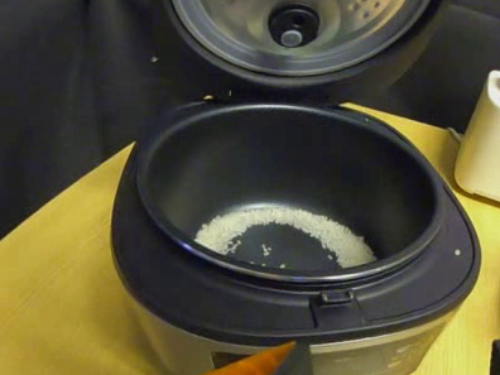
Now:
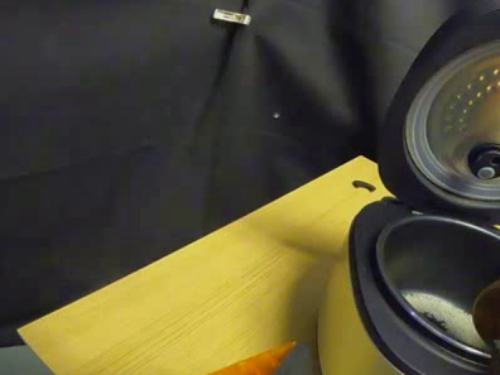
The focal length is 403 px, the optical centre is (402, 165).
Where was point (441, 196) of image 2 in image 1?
[251, 79]
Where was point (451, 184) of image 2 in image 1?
[262, 63]
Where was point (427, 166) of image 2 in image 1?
[220, 46]
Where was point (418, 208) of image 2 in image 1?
[229, 101]
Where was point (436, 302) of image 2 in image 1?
[289, 212]
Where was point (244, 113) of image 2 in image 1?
[117, 67]
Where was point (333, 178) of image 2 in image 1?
hidden
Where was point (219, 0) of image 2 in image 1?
out of view
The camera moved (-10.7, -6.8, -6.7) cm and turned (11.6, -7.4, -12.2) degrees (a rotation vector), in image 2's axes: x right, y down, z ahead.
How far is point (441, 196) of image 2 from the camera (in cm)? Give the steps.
Match in image 1: (251, 79)
Lens distortion: too large to triangulate
Depth ≈ 39.4 cm
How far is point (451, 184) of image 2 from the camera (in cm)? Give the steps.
Match in image 1: (262, 63)
Lens distortion: too large to triangulate
Depth ≈ 39.9 cm
